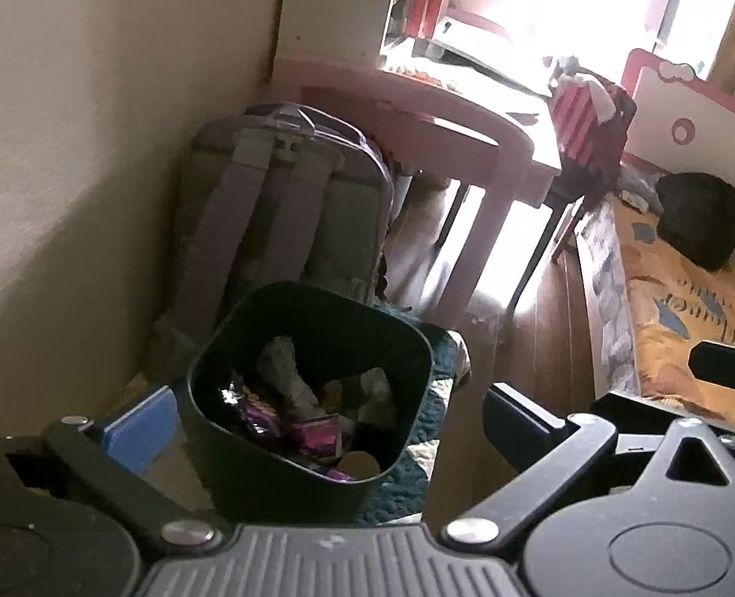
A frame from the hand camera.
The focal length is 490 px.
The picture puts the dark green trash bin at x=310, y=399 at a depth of five hundred seventy-one millimetres.
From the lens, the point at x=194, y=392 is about four hundred forty millimetres away.
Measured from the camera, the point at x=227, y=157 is five hundred eighty-nine millimetres away.
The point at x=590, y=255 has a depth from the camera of one thousand five hundred thirty-nine millimetres.
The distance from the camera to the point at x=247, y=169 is five hundred eighty-six millimetres.
